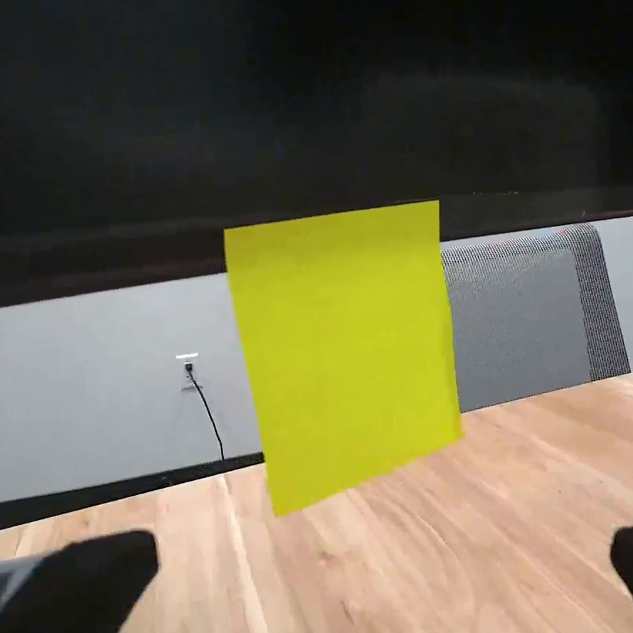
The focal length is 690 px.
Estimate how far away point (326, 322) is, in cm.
19.0
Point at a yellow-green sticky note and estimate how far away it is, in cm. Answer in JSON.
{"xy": [339, 297], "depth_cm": 19.2}
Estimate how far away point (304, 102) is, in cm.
17.7
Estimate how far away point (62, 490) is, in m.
2.301
